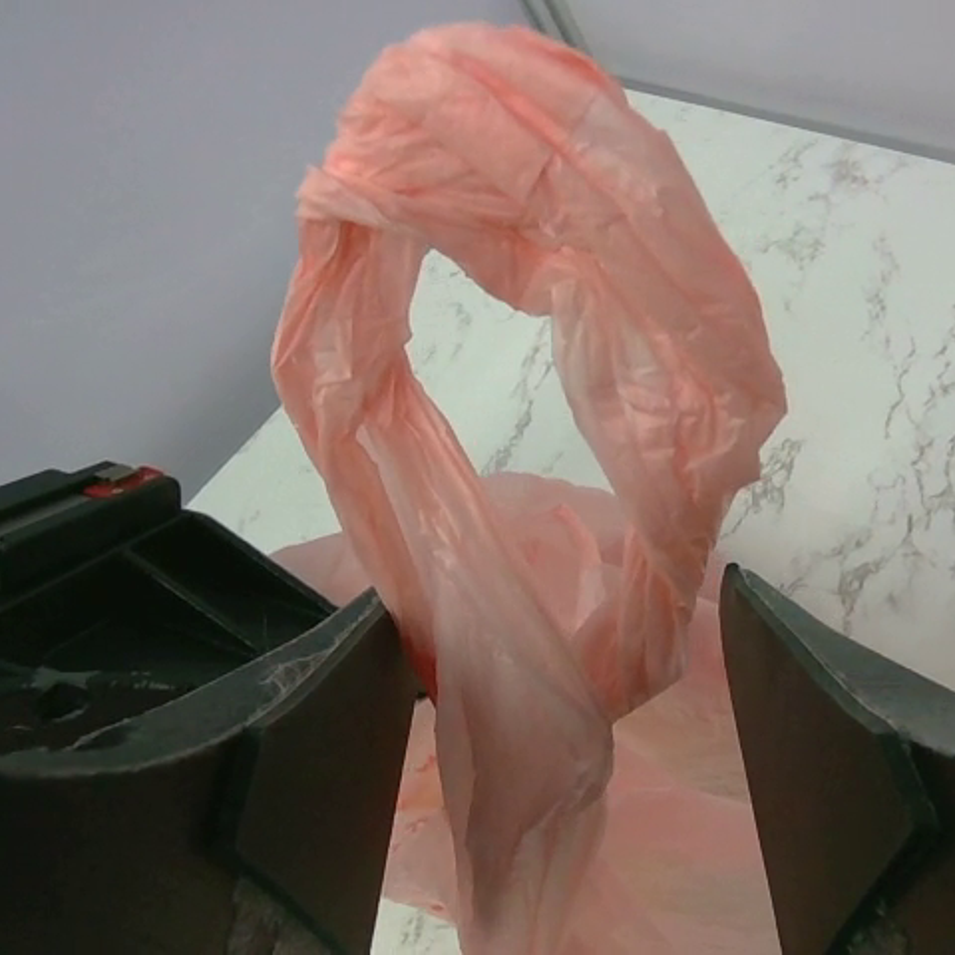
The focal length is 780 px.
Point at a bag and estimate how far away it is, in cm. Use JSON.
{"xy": [534, 671], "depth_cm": 12.8}
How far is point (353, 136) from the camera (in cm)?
12.0
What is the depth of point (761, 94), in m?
0.622
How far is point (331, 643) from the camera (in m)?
0.105
